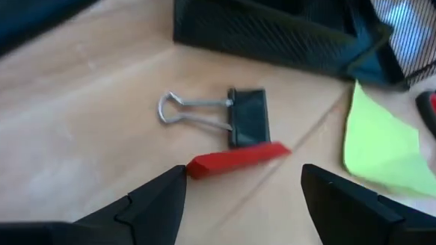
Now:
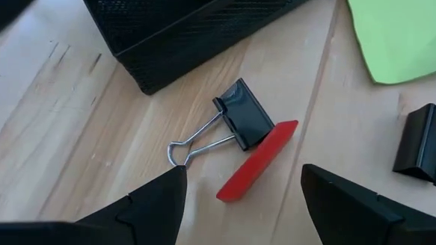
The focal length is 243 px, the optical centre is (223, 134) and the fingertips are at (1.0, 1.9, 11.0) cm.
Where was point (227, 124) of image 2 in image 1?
[230, 116]
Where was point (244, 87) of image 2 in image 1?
[262, 99]
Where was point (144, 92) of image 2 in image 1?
[175, 35]
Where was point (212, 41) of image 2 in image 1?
[258, 44]
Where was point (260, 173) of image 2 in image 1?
[231, 171]
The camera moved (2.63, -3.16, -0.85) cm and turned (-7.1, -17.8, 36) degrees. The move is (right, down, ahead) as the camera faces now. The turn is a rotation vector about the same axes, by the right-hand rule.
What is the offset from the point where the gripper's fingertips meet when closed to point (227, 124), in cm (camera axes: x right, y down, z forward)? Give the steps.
Same point in image 1: (230, 116)
Lens distortion: small
Corrected for the turn = (230, 116) rotated by (7.1, 17.8, -36) degrees = (282, 61)
Shift in y = 61 - 124 = -63 px
Pixels from centre = 61 - 134 = -73 px
Depth = (focal length * move down - pixels from centre * move ahead) / shift = (243 * (-3.16) - (-73) * (-0.85)) / (-63) = (-767.88 - 62.05) / (-63) = -829.93 / (-63) = 13.2 cm
Right of the camera = (x - centre x) * depth / focal length = (227 - 223) * 13.2 / 243 = 0.2 cm
Down from the camera = (y - centre y) * depth / focal length = (124 - 134) * 13.2 / 243 = -0.5 cm
From the fingertips = (right, down, depth) - fingertips = (0.2, -0.5, 13.2) - (1.0, 1.9, 11.0) = (-0.8, -2.4, 2.2) cm
Between the fingers? no
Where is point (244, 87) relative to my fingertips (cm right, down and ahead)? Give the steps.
Same point in image 1: (262, 99)
Lens distortion: small
Corrected for the turn = (262, 99) rotated by (7.1, 17.8, -36) degrees = (301, 22)
Shift in y = 22 - 87 = -65 px
Pixels from centre = 22 - 134 = -112 px
Depth = (focal length * move down - pixels from centre * move ahead) / shift = (243 * (-3.16) - (-112) * (-0.85)) / (-65) = (-767.88 - 95.2) / (-65) = -863.08 / (-65) = 13.3 cm
Right of the camera = (x - centre x) * depth / focal length = (244 - 223) * 13.3 / 243 = 1.1 cm
Down from the camera = (y - centre y) * depth / focal length = (87 - 134) * 13.3 / 243 = -2.6 cm
From the fingertips = (right, down, depth) - fingertips = (1.1, -2.6, 13.3) - (1.0, 1.9, 11.0) = (0.1, -4.5, 2.3) cm
Between the fingers? no
